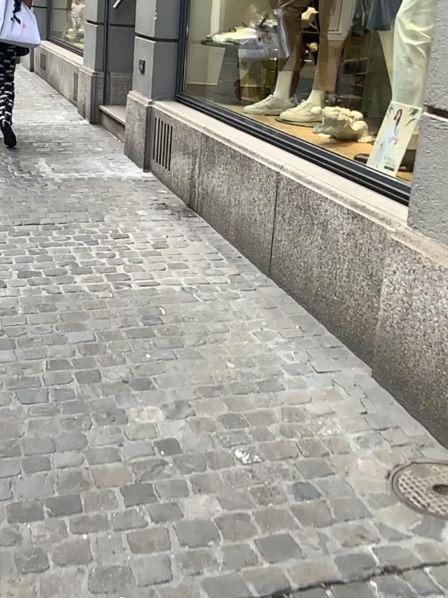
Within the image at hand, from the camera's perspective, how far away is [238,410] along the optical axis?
9.10 feet

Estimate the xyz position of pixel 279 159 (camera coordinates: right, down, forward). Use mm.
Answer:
(252, -628, 3892)

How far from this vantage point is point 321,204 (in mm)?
3434

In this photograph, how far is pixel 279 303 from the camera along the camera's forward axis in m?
3.67

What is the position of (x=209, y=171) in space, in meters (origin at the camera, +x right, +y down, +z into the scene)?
(-0.07, -0.67, 4.54)

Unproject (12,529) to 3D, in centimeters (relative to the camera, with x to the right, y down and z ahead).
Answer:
(-50, 55, 214)

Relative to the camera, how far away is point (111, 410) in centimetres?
272

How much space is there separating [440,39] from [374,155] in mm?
1022

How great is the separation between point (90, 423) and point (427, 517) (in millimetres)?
1003

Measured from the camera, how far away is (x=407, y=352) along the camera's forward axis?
9.37 feet

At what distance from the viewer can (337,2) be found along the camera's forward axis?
485 centimetres

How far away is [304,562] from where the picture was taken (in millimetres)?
2092

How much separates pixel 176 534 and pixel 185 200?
2976 millimetres

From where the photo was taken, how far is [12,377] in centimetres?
289

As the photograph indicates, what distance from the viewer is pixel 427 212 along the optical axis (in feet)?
9.03

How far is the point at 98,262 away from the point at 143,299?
0.48 m
